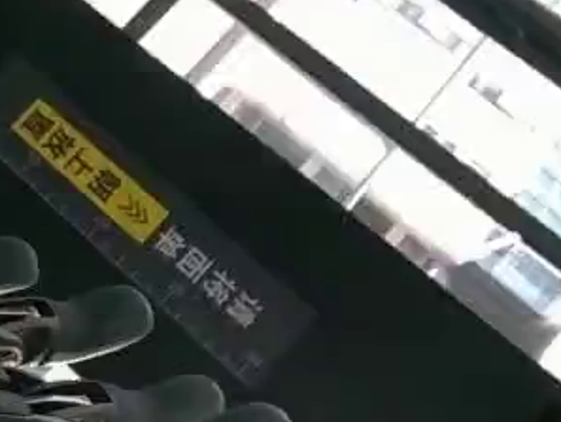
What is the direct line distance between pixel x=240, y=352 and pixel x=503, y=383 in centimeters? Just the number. 12.1
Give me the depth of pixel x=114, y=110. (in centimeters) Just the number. 42.8
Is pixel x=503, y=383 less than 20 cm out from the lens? no
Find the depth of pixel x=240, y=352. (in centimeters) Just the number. 40.6
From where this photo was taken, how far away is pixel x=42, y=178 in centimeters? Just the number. 41.5
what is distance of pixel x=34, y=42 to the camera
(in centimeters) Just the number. 43.1
